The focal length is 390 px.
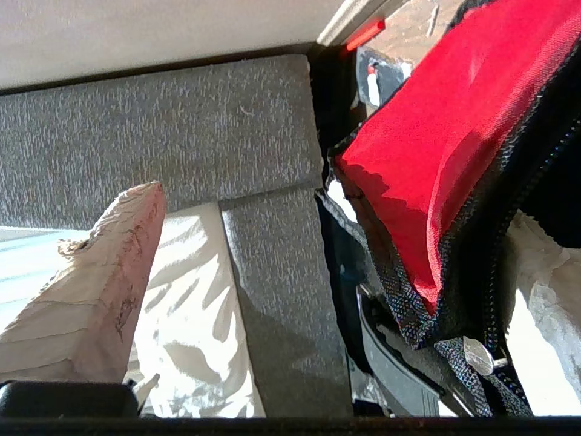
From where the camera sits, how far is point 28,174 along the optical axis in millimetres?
712

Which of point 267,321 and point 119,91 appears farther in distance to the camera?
point 267,321

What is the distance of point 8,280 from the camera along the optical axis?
268.5cm

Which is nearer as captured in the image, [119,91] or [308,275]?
[119,91]

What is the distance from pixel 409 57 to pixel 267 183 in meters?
0.34

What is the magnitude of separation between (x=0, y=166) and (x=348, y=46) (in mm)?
687

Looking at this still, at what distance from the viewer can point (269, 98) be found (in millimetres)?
726

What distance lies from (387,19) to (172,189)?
468mm

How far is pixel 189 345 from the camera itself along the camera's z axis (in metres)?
0.84

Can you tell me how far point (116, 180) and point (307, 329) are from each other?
50.2 centimetres

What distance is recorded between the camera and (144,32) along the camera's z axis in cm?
50.1

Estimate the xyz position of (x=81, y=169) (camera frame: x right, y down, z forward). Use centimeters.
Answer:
(-39.3, -9.1, 71.9)

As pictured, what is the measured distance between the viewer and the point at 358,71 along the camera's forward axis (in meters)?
0.73

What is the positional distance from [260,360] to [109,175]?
50.4cm

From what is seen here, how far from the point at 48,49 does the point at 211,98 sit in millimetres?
275

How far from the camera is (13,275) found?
2.69m

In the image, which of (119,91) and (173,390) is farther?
(173,390)

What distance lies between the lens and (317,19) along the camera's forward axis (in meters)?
0.59

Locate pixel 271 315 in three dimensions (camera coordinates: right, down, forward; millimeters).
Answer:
(-41, 213, 846)

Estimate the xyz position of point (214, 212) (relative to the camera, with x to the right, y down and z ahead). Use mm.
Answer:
(-156, -10, 799)

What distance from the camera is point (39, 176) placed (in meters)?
0.71
